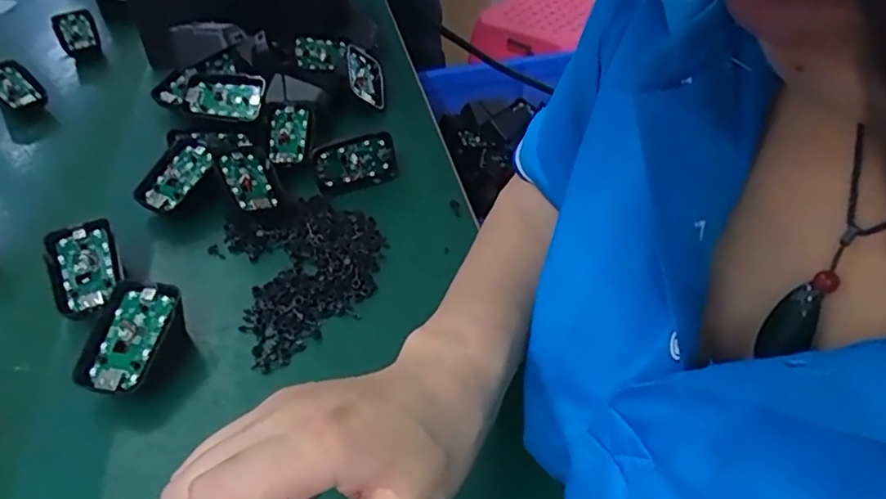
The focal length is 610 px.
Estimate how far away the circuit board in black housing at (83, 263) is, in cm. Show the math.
Edges: (64, 228), (87, 315)
Actual size ≈ 6.0 cm
Size in the image = √((87 - 64)² + (315 - 228)²) = 90 px
Distance = focal length × actual size / size in the image = 610 × 6.0 / 90 = 40.7 cm
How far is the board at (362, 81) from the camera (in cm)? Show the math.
Edges: (347, 45), (382, 110)
Actual size ≈ 7.6 cm
Size in the image = √((382 - 347)² + (110 - 45)²) = 74 px
Distance = focal length × actual size / size in the image = 610 × 7.6 / 74 = 62.6 cm
